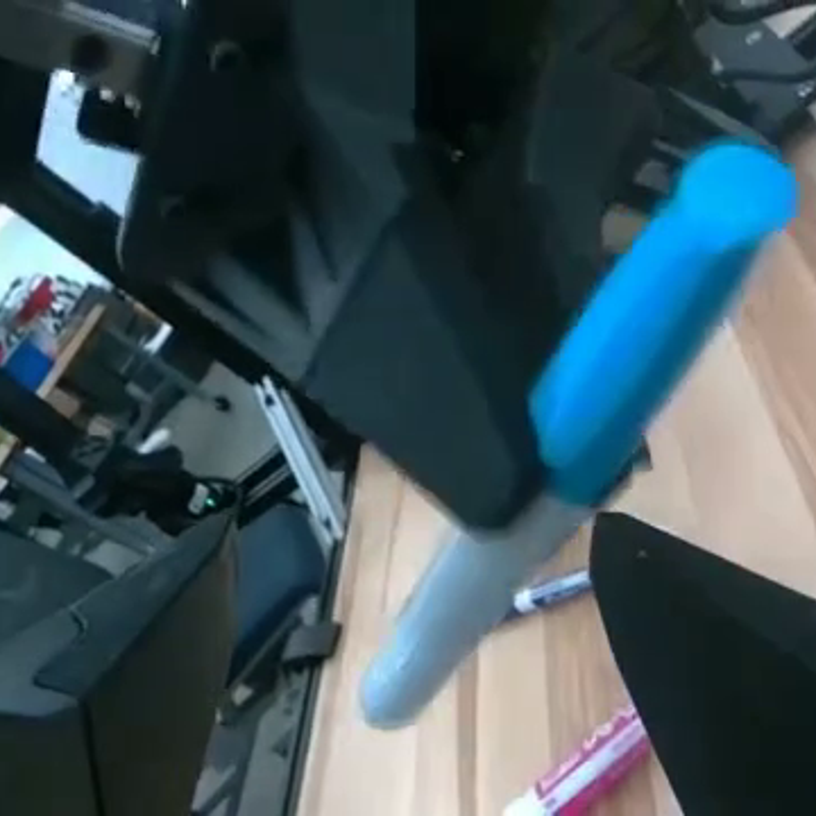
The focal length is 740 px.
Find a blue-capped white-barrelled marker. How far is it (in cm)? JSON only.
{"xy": [626, 352], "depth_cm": 7.1}
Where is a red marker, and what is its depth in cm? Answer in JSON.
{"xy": [610, 751], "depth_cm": 28.0}
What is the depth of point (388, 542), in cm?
53.0
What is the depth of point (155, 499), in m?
0.781
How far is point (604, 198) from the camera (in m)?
0.124
